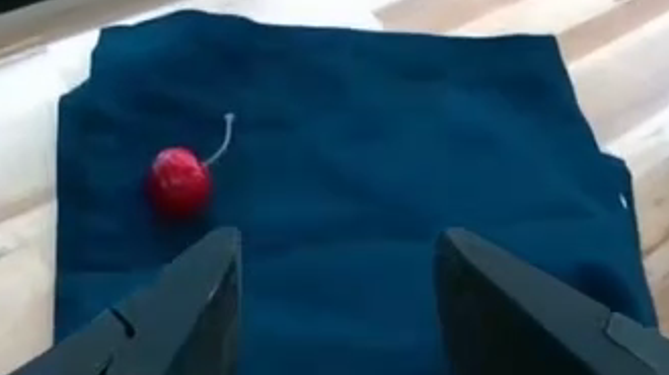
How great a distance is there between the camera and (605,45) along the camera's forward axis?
0.34 metres

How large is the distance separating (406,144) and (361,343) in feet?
0.34

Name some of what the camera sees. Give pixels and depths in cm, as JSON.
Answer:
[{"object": "red cherry", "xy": [177, 183], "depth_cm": 22.5}]

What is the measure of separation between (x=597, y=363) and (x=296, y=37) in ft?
0.81

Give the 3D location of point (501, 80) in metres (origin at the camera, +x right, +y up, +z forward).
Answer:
(0.077, 0.050, 0.309)

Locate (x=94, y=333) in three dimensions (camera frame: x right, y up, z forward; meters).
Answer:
(-0.025, -0.015, 0.068)

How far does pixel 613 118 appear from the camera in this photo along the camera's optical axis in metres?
0.32

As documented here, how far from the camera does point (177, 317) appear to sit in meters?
0.07

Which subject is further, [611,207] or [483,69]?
[483,69]

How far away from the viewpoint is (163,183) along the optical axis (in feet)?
0.74

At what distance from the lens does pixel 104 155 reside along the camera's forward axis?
0.23 meters

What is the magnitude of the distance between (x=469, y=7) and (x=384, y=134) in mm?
108

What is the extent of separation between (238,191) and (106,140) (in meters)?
0.05

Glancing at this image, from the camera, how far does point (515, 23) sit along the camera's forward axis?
0.34 metres

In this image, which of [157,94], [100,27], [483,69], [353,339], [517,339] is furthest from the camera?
[483,69]

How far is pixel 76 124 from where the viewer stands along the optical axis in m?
0.24

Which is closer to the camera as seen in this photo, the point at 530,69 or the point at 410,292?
the point at 410,292

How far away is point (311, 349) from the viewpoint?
0.621 ft
